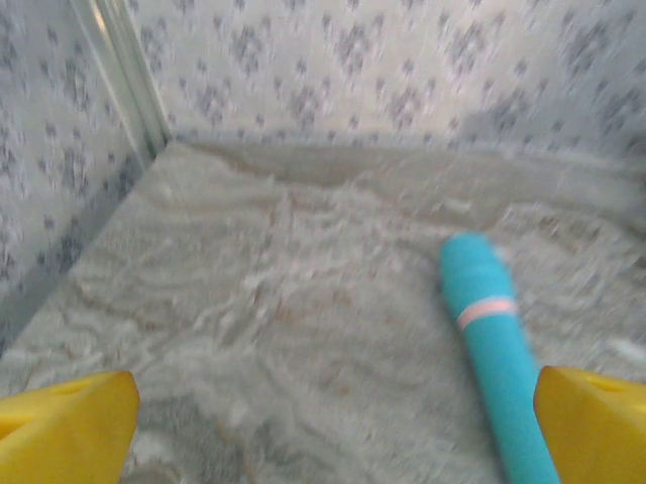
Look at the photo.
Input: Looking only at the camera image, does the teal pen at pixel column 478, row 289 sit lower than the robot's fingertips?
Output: No.
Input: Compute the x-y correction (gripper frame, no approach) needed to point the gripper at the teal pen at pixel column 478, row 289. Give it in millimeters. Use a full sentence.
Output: The alignment correction needed for the teal pen at pixel column 478, row 289 in the tool frame is 94 millimetres to the right and 65 millimetres down.
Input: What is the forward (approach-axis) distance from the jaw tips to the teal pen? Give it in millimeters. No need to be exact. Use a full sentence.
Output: The approach-axis offset between the TCP and the teal pen is 148 millimetres.
